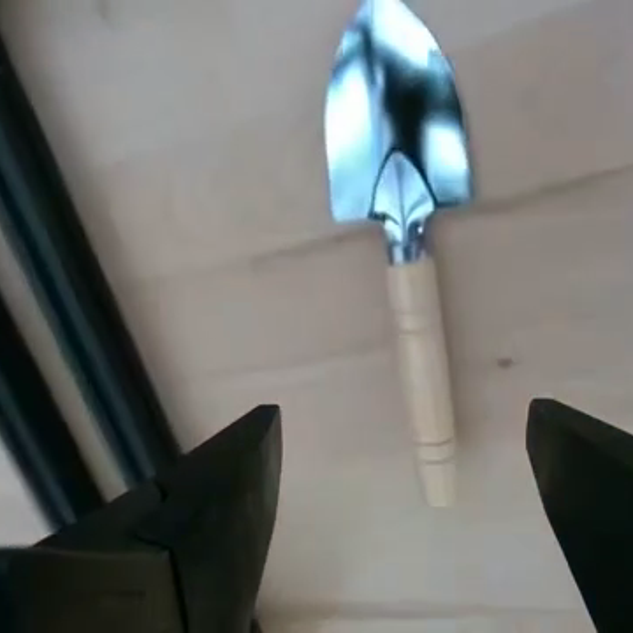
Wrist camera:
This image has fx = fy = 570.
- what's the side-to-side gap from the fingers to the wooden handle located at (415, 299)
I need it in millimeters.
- 14 mm to the right
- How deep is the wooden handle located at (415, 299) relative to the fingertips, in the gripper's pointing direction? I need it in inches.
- roughly 3.9 in
